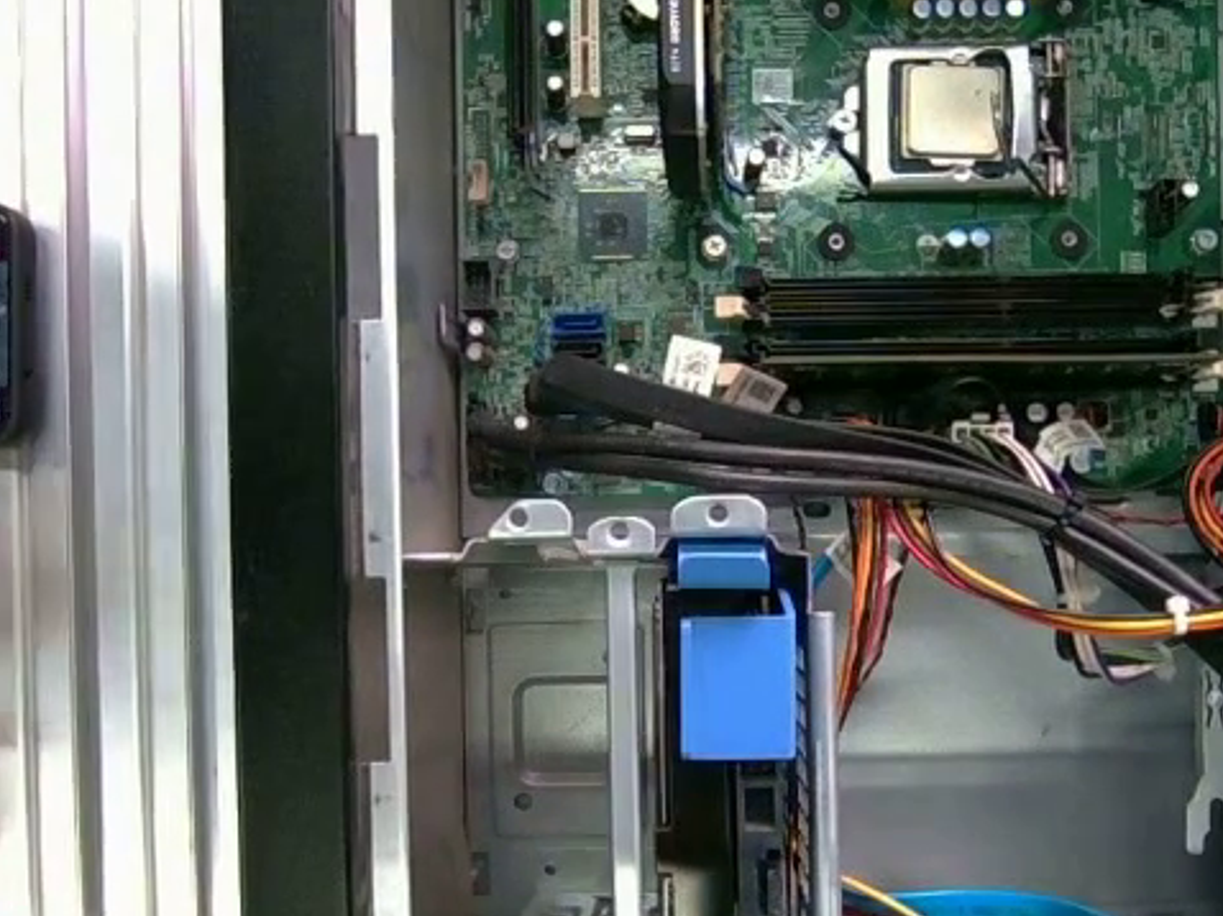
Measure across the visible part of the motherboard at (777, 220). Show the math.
True size ~ 24.4 cm
Opposite edges: (461, 220), (1221, 220)
Size in pixels = 1221 - 461 = 760 px
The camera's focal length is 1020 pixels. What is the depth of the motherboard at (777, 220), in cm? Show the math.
Depth = focal length * true size / size in pixels = 1020 * 24.4 / 760 = 32.7 cm
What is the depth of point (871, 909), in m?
0.232
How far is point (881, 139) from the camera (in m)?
0.317
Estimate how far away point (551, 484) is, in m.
0.318
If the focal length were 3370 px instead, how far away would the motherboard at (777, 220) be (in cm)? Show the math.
Depth = focal length * true size / size in pixels = 3370 * 24.4 / 760 = 108.2 cm
